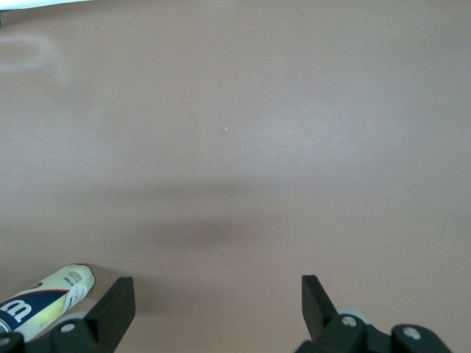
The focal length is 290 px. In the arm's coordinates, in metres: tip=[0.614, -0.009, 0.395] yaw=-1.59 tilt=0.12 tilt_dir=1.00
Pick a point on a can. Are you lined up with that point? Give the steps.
Can: at (34, 308)
Going straight down, the gripper lands at: (251, 197)
Offset right in the picture ≈ -0.321 m
Offset up in the picture ≈ -0.149 m
Picture right, in the arm's axes = (cos(yaw), sin(yaw)) = (cos(-1.59), sin(-1.59)) = (-0.019, -1.000)
Picture up, in the arm's axes = (-sin(yaw), cos(yaw)) = (1.000, -0.019)
Move = offset right * picture right + offset up * picture up = -0.321 * (-0.019, -1.000) + (-0.149) * (1.000, -0.019) = (-0.143, 0.324) m
New position = tip + move = (0.614, -0.009) + (-0.143, 0.324) = (0.471, 0.315) m
Length of the move = sqrt((-0.143)^2 + 0.324^2) = 0.354 m
Lined up (within 0.02 m)? 0.354 >= 0.02, so no
